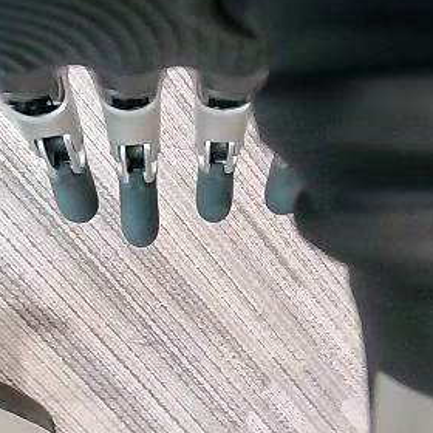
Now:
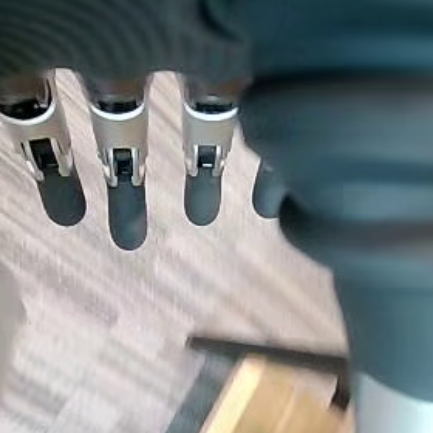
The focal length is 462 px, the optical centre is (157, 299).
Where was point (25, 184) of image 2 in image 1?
[127, 309]
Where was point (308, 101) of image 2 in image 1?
on the gripper
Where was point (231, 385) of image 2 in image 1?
out of view
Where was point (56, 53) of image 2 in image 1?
on the gripper
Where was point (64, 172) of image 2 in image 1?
on the gripper
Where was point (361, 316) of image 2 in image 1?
on the gripper
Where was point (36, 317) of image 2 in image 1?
out of view
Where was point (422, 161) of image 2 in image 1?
on the gripper
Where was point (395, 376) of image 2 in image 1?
on the gripper
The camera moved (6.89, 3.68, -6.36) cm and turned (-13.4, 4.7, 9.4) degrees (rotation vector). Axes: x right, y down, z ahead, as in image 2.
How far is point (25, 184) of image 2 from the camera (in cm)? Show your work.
Match in image 1: (127, 309)
Lens distortion: small
Corrected for the turn = (127, 309) rotated by (13.4, -4.7, -9.4) degrees = (81, 208)
Parallax in x = 81 - 25 = 56 px
Pixels from centre = 81 - 157 = -76 px
Depth = (focal length · move right - pixels from centre · move ahead) / parallax = (462 · 6.89 - (-76) · (-6.36)) / 56 = (3183.18 - 483.36) / 56 = 2699.82 / 56 = 48.2 cm
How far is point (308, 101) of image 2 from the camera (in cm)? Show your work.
Match in image 1: it moves with the camera, so can't triangulate
Depth by eye ≈ 4.4 cm
